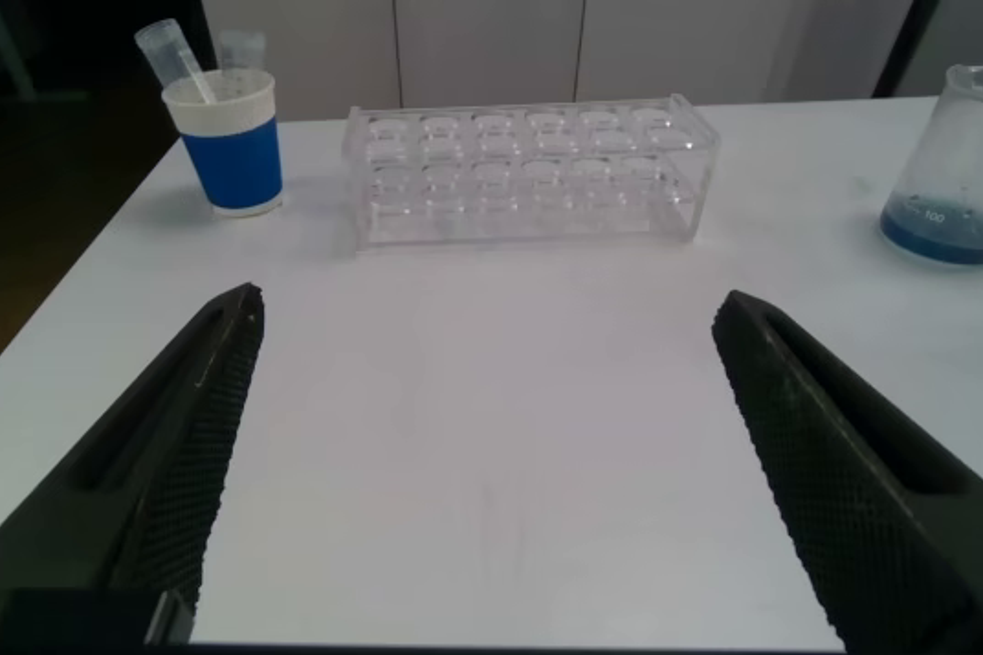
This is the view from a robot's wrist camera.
the blue-banded white cup at <226, 127> - width = 0.064 metres.
the blue-banded white cup at <226, 127> length estimate = 0.104 metres.
